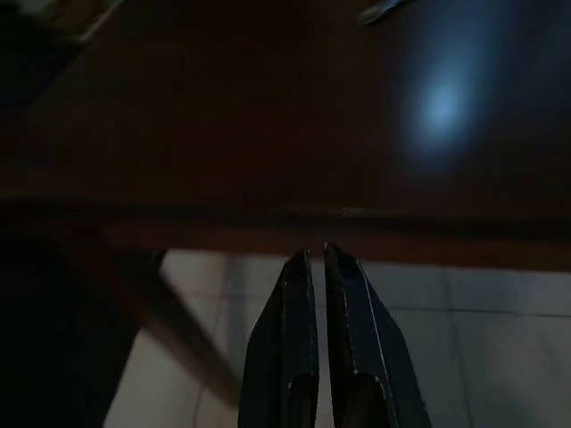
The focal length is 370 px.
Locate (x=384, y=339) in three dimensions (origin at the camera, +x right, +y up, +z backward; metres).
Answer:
(0.019, -0.024, -0.072)

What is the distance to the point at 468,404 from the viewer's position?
777mm

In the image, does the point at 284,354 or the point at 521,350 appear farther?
the point at 521,350

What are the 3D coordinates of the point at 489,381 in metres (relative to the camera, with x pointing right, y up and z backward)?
(0.444, -0.360, -0.799)

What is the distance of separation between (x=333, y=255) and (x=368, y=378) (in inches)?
1.44

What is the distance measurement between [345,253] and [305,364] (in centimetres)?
3.6

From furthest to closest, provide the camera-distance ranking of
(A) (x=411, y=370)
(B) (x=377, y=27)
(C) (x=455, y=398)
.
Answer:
(C) (x=455, y=398)
(B) (x=377, y=27)
(A) (x=411, y=370)

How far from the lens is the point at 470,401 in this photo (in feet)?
2.560

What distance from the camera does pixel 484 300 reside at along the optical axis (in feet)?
2.964

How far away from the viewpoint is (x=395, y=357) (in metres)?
0.069

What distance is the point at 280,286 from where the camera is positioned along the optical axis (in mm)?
87

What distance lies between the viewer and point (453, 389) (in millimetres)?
792

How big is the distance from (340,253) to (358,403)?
3.8 cm

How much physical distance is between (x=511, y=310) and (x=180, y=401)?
80.8 centimetres

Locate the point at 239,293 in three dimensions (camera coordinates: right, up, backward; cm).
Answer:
(-12.8, -20.2, -96.3)

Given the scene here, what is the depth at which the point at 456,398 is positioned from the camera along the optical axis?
2.570 feet

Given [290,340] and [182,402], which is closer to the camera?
[290,340]

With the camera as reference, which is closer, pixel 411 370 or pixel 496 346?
pixel 411 370

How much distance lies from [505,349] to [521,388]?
3.22 inches

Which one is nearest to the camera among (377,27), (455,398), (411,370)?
(411,370)

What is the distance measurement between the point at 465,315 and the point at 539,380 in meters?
0.189

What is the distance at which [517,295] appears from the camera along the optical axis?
0.906 m

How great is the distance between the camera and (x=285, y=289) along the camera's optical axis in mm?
85
